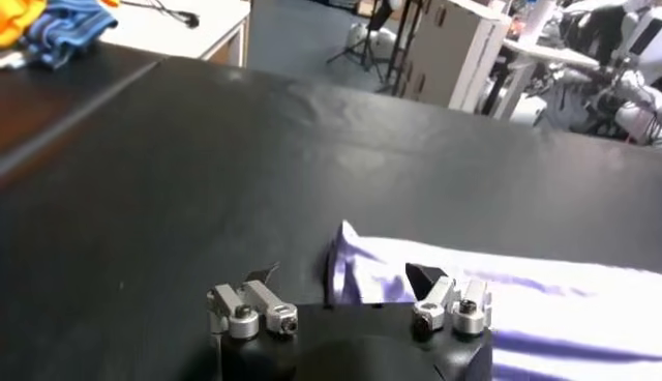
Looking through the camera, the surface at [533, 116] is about 2746 millimetres away.
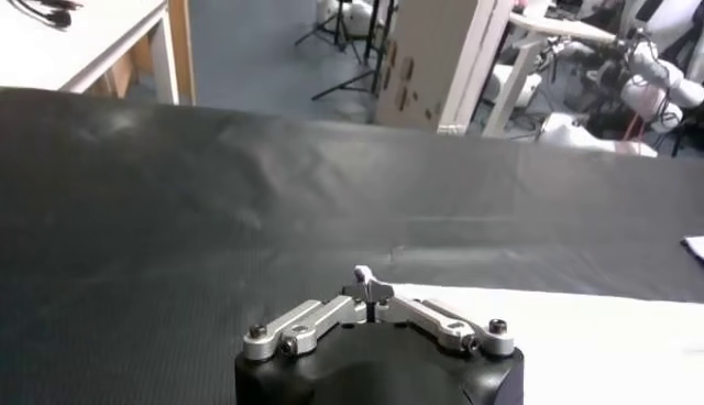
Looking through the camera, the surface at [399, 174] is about 349 millimetres away.
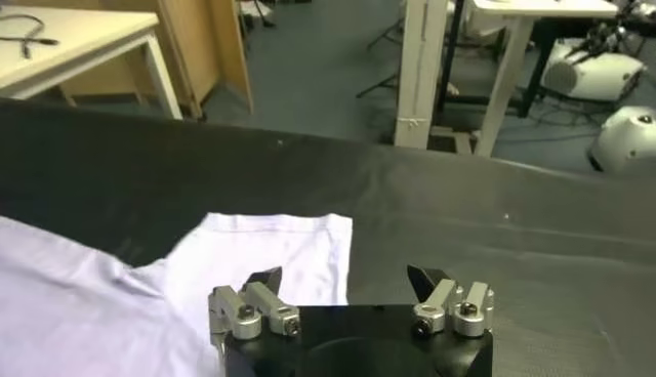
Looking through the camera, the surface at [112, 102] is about 2193 millimetres away.
